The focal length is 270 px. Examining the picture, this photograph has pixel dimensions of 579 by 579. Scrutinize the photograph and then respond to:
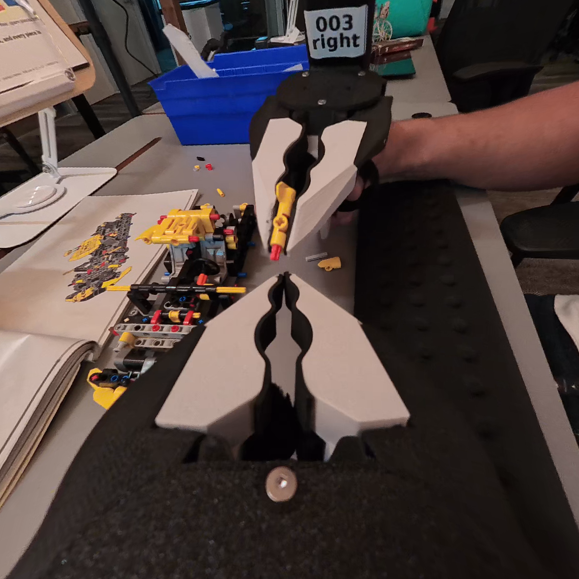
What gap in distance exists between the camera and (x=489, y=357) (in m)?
0.165

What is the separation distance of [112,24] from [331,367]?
592.8 centimetres

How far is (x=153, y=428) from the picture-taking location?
6.1cm

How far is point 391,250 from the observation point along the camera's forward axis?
246 mm

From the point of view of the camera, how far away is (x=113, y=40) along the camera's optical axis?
3.960 metres

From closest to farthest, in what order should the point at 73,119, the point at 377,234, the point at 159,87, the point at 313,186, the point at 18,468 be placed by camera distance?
the point at 313,186 → the point at 18,468 → the point at 377,234 → the point at 159,87 → the point at 73,119

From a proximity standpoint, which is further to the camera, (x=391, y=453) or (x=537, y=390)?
(x=537, y=390)

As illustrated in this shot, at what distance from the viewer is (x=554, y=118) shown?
264mm

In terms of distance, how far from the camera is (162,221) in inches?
9.58

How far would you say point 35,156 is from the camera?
248.6cm

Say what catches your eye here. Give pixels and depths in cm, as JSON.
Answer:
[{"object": "red pin", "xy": [276, 252], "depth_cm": 13.7}, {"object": "open instruction booklet", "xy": [84, 254], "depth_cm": 32.5}, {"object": "black perforated mat", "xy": [426, 325], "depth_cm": 18.7}, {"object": "grey table", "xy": [163, 161], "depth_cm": 49.6}, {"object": "blue bin", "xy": [224, 100], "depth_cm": 45.5}, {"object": "half-built model", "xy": [190, 267], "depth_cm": 23.6}]

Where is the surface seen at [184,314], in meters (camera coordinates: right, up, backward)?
(-0.085, -0.020, -0.215)

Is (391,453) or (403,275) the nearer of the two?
(391,453)

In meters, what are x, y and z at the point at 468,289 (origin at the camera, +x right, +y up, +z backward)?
(0.136, -0.001, -0.201)

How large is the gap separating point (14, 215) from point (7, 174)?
92.60 inches

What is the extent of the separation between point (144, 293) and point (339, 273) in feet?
0.582

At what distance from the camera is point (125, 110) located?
11.008 feet

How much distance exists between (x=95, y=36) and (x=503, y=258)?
89.6cm
